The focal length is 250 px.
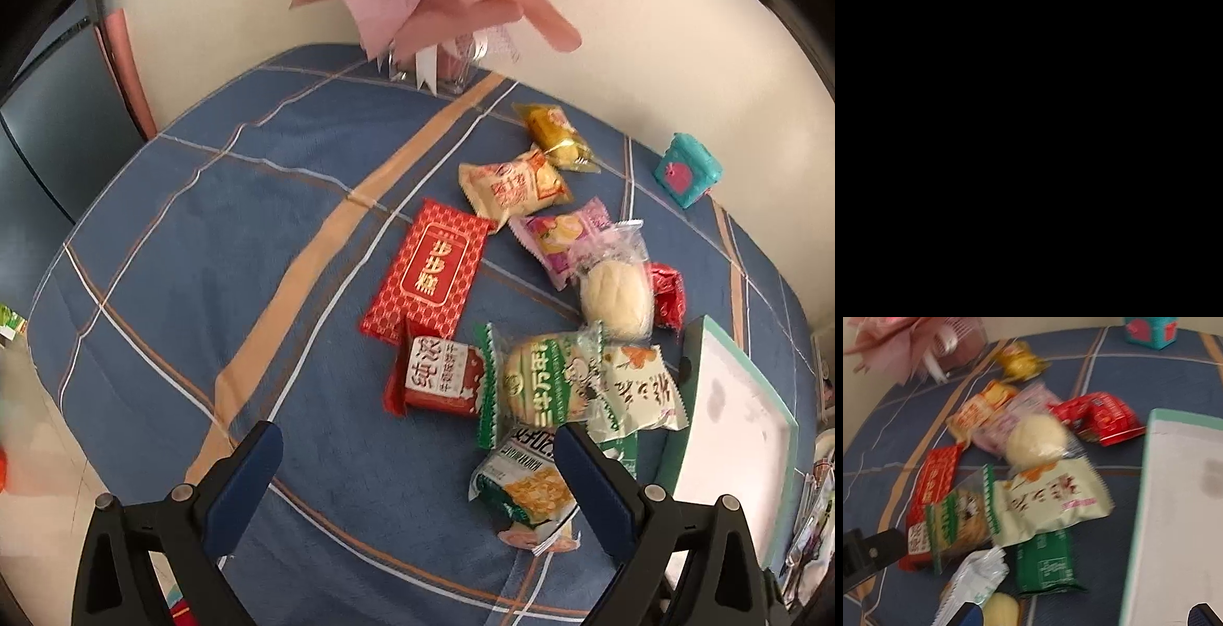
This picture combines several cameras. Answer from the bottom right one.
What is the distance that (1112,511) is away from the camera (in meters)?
0.195

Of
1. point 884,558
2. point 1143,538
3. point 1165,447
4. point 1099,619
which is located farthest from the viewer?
point 1165,447

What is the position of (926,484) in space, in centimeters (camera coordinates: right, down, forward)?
(-12.9, 1.0, 28.1)

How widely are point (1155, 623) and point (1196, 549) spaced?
0.216ft

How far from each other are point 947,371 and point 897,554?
1.563 feet

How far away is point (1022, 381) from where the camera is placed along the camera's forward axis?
14.48 inches

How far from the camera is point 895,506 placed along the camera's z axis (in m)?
0.299

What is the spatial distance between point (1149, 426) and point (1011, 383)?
0.238 meters

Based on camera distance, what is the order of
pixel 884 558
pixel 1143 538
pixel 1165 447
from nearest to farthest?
1. pixel 884 558
2. pixel 1143 538
3. pixel 1165 447

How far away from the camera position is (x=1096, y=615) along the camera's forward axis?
14.9 centimetres

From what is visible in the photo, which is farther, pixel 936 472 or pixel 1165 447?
pixel 936 472

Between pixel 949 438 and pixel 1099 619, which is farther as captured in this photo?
pixel 949 438

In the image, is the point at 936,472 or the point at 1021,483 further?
the point at 936,472

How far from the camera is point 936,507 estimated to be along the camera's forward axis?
7.81 inches

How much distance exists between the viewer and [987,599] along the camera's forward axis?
0.481 feet

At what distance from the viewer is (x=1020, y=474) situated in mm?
199

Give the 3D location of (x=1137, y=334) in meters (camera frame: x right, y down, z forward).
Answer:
(0.158, -0.246, 0.351)

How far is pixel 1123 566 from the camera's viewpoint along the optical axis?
16.4 cm

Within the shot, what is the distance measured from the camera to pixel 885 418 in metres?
0.524

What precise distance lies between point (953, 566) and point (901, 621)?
3.54 inches

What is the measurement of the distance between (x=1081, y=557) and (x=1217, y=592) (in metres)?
0.111

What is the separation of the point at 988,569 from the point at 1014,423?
0.475 feet

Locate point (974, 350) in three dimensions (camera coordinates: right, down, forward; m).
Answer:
(-0.137, -0.270, 0.489)
